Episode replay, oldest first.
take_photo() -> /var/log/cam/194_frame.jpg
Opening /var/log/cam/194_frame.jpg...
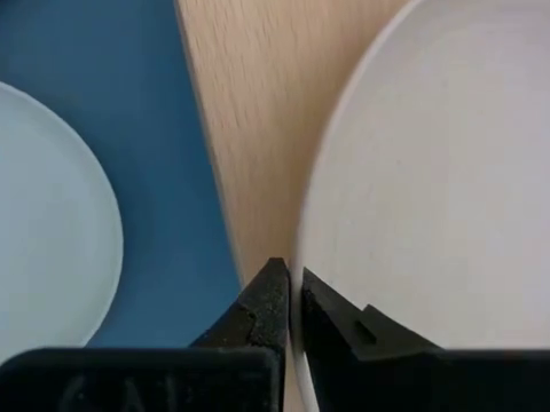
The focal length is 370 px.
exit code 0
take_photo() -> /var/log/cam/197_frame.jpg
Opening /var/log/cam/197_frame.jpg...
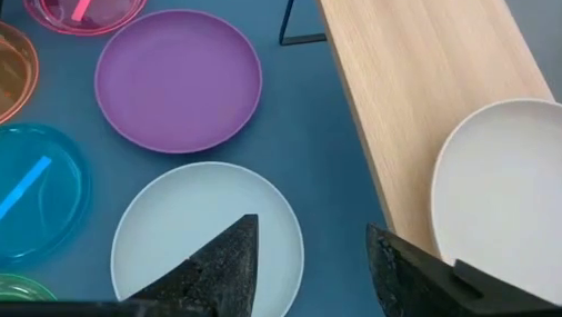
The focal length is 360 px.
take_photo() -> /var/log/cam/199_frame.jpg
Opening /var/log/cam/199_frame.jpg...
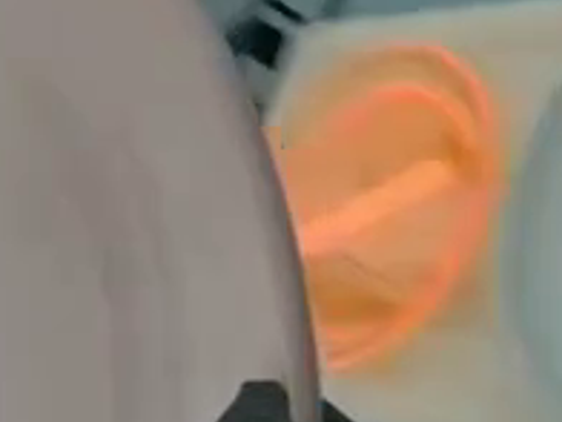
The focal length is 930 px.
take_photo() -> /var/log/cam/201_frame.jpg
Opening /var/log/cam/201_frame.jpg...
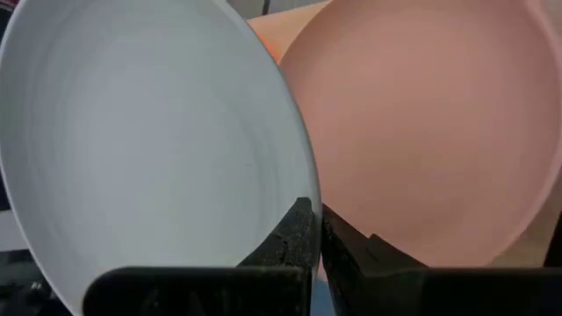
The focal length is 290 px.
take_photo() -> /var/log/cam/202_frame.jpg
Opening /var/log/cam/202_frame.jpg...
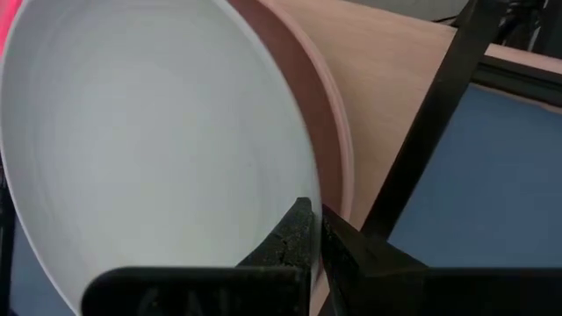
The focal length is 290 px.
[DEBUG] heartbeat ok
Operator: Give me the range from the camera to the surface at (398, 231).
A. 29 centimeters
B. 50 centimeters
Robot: A. 29 centimeters
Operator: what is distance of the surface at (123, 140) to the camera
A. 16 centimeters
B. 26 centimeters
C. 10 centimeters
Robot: A. 16 centimeters
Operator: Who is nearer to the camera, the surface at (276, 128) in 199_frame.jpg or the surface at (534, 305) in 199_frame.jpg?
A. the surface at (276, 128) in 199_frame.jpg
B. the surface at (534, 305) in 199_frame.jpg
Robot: B. the surface at (534, 305) in 199_frame.jpg
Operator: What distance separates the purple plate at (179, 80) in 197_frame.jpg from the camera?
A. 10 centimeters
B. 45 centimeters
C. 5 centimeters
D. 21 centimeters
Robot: B. 45 centimeters
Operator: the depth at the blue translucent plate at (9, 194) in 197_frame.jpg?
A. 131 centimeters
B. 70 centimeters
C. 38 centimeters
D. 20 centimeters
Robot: C. 38 centimeters
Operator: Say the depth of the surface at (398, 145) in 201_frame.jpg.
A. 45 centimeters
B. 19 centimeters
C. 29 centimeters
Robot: B. 19 centimeters
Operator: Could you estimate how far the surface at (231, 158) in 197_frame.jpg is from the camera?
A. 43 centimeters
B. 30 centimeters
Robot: A. 43 centimeters
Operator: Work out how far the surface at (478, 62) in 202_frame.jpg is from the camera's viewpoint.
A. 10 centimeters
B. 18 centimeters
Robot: A. 10 centimeters
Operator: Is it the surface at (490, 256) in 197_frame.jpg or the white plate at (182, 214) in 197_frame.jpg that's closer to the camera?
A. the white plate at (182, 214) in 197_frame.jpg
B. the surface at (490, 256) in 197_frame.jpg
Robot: B. the surface at (490, 256) in 197_frame.jpg
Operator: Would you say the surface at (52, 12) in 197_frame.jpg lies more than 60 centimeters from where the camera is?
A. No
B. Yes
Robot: A. No
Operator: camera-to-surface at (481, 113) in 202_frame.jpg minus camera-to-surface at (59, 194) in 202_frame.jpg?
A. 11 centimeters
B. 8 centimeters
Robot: B. 8 centimeters
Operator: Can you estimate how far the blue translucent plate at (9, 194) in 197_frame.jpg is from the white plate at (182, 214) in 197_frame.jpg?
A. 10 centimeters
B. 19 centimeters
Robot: B. 19 centimeters
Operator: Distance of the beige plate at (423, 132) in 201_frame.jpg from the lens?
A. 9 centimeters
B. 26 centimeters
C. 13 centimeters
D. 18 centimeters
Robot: D. 18 centimeters
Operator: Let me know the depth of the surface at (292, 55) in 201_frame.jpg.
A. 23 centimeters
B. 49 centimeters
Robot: A. 23 centimeters
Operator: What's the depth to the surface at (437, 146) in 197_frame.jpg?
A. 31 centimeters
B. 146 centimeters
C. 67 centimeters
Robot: A. 31 centimeters
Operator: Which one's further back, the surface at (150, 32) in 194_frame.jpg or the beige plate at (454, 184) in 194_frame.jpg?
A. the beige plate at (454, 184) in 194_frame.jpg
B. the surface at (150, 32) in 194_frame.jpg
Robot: B. the surface at (150, 32) in 194_frame.jpg
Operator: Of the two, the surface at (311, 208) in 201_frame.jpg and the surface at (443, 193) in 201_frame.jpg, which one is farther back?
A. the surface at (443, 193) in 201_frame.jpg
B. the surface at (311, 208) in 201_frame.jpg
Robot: A. the surface at (443, 193) in 201_frame.jpg
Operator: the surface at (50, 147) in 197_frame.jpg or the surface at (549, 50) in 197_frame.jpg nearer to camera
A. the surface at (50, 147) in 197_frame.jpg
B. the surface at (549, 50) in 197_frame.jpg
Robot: A. the surface at (50, 147) in 197_frame.jpg
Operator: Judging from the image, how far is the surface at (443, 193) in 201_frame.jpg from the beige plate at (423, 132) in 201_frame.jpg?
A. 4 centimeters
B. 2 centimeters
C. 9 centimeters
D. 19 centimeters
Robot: A. 4 centimeters
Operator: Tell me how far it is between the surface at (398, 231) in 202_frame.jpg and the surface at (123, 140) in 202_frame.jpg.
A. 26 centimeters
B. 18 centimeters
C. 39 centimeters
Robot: A. 26 centimeters
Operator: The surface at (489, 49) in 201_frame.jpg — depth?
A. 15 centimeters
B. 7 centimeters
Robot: A. 15 centimeters
